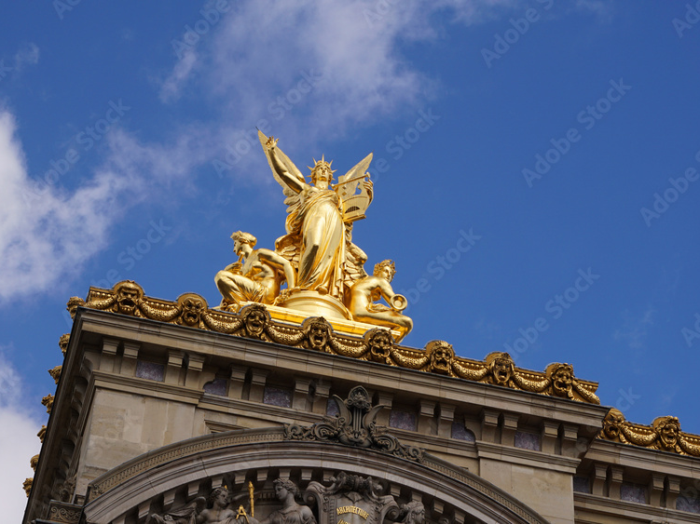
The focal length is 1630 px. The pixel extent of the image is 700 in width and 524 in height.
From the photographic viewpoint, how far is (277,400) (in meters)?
29.9

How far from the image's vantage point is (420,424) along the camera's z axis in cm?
3009

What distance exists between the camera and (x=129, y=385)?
29.2 m

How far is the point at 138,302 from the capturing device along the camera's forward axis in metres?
29.9

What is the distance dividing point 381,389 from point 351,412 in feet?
3.37

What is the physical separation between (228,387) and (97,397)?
2.42 metres

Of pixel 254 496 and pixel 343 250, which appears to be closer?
pixel 254 496

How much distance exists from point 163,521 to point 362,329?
7451 mm

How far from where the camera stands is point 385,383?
29938 millimetres

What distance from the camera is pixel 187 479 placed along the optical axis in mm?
27611

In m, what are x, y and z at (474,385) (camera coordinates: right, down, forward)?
(2.32, 2.30, 30.25)

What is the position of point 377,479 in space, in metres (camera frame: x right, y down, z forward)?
(0.47, 3.82, 28.53)

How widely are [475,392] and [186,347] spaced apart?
540 centimetres

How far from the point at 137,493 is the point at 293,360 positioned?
416cm

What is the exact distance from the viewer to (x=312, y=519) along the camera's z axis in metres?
27.8

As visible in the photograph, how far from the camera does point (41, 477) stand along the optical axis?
3224 cm

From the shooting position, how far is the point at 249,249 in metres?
35.1

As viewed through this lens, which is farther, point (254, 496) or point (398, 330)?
point (398, 330)

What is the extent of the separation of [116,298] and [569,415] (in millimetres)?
8691

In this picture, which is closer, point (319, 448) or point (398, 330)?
point (319, 448)

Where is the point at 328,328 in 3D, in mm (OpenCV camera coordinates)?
(-400, 1233, 30341)
